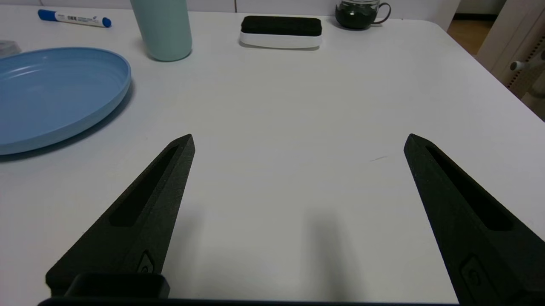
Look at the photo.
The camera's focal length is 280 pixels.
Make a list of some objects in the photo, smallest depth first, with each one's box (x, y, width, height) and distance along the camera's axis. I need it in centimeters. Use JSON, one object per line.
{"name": "blue plate", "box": [0, 48, 131, 107], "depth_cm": 31.9}
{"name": "light green cup", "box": [131, 0, 61, 61], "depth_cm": 36.1}
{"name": "black whiteboard eraser", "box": [240, 16, 82, 32], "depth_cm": 42.2}
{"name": "blue marker pen", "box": [38, 9, 74, 19], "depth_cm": 49.8}

